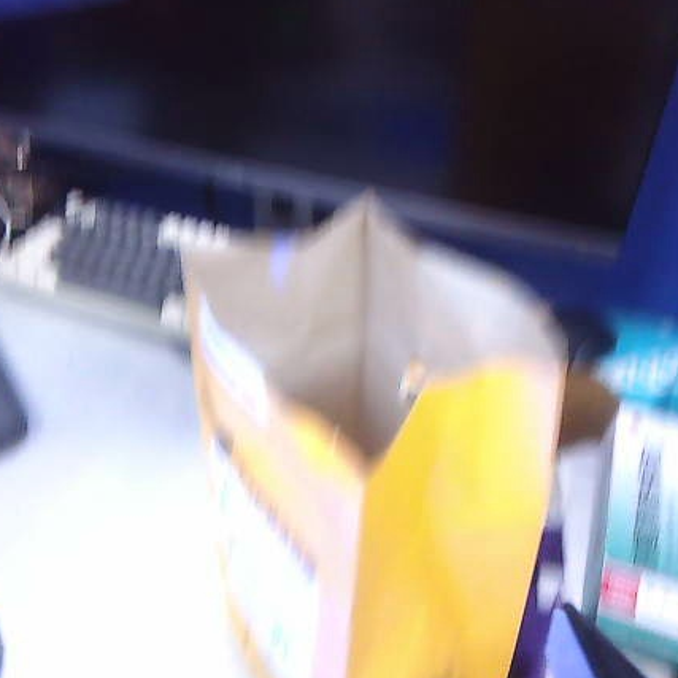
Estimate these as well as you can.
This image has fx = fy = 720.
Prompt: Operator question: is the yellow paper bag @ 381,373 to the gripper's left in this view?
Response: no

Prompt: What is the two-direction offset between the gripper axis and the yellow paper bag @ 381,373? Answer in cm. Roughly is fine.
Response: right by 2 centimeters, down by 13 centimeters

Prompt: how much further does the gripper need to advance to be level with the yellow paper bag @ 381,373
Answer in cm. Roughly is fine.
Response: 24 centimeters

